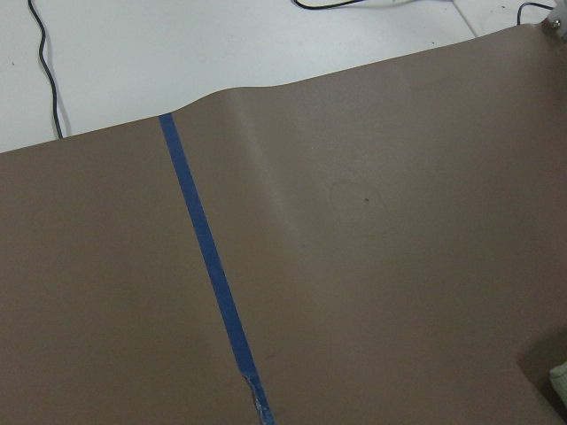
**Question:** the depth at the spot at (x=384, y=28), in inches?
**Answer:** 20.6 in

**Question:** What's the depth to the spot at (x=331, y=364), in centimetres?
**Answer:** 26.2 cm

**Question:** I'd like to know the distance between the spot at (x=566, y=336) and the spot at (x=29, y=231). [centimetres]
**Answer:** 37.4 cm

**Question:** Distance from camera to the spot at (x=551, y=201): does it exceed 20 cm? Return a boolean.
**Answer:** true

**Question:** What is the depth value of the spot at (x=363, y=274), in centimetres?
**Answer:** 28.6 cm

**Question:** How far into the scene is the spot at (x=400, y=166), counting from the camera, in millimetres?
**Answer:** 323 mm

